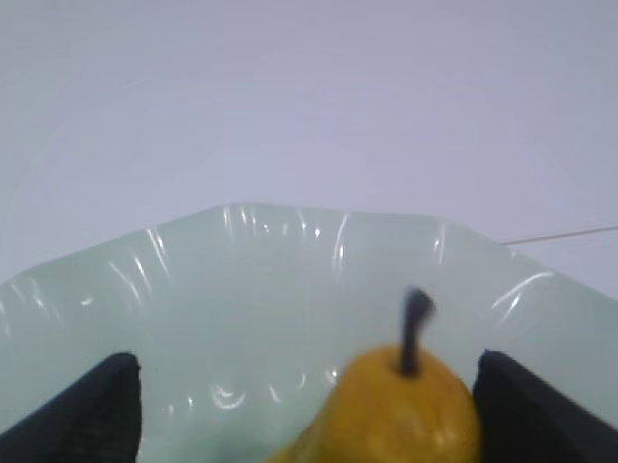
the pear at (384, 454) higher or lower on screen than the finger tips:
Lower.
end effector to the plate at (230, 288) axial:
0.070 m.
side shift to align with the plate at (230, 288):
0.025 m left.
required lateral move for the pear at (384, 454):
Right.
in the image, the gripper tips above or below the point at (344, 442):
Above.
